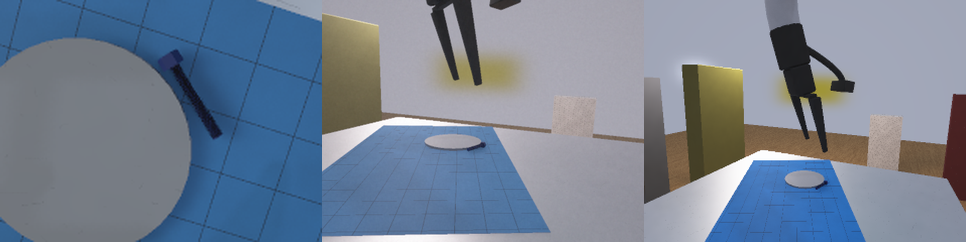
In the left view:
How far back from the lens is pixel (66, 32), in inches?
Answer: Roughly 9.3 in
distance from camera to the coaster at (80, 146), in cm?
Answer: Roughly 24.2 cm
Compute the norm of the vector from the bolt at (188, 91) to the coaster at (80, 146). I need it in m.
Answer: Roughly 0.057 m
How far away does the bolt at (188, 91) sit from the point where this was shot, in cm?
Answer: Roughly 22.7 cm
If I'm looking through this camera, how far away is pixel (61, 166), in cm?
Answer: Roughly 24.5 cm
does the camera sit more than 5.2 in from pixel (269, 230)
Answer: Yes
